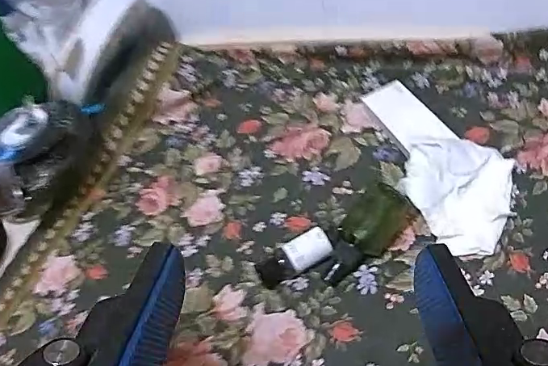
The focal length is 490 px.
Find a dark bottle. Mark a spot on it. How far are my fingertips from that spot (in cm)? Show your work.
Where the fingertips would meet: pixel (299, 267), depth ≈ 12.9 cm
Dark bottle: pixel (378, 216), depth ≈ 38.6 cm
Forward = object depth - fingertip depth = 38.6 - 12.9 = 25.7 cm
Right of the fingertips ≈ 6.5 cm
Down from the fingertips ≈ 3.2 cm
Total distance = √(forward² + right² + down²) = √(25.7² + 6.5² + 3.2²) = 26.7 cm
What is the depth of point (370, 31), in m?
0.59
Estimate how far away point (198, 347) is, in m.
0.37
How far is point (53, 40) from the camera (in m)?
0.56
